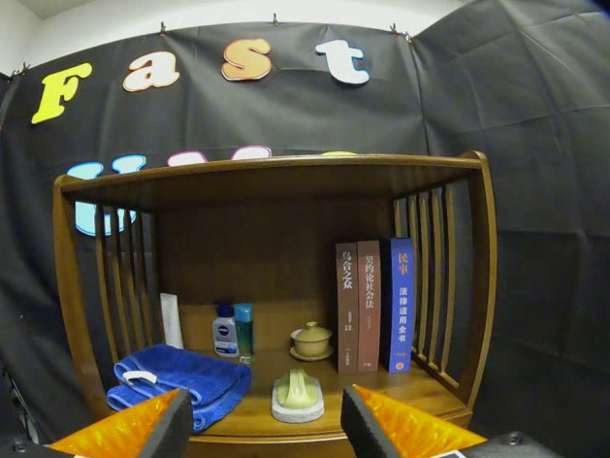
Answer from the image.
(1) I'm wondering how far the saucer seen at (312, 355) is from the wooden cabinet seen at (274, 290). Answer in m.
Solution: 0.175 metres.
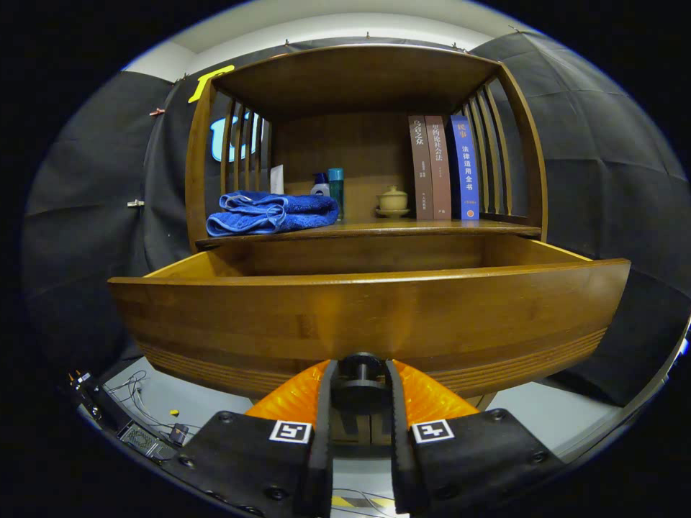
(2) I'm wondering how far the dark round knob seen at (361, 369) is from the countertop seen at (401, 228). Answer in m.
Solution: 0.201 metres.
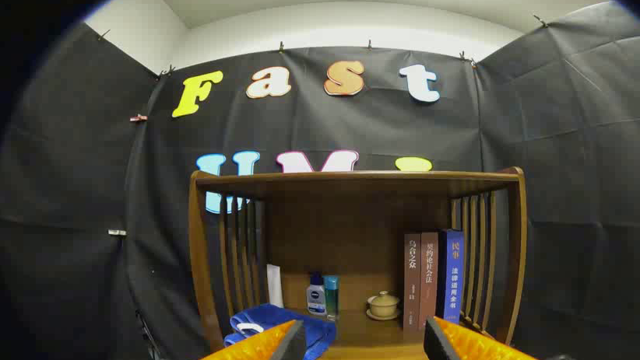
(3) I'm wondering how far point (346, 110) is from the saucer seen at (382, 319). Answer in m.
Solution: 0.972 metres.
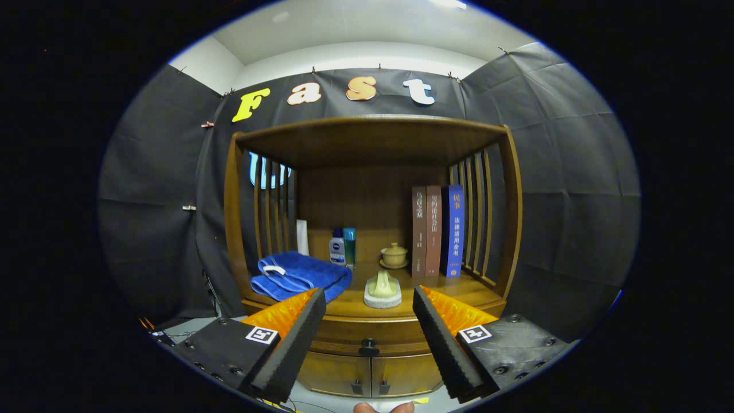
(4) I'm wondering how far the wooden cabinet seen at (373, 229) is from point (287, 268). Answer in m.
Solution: 0.313 metres.
